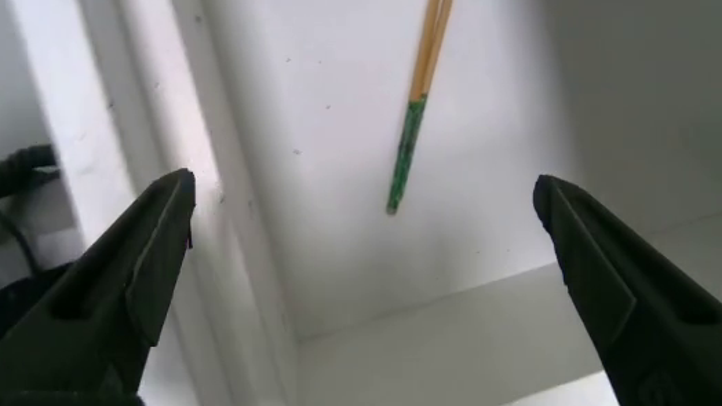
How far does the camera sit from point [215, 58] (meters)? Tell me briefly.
The estimated depth of point [215, 58] from the camera is 0.278 meters.
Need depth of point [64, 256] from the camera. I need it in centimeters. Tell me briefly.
Point [64, 256] is at a depth of 40.9 centimeters.
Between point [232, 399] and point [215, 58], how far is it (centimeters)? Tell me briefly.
The straight-line distance between point [215, 58] and point [232, 399] is 20.6 centimeters.
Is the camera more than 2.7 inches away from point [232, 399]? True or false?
true
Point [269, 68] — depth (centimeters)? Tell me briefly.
The depth of point [269, 68] is 28.9 centimeters.
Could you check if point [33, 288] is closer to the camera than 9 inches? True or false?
false
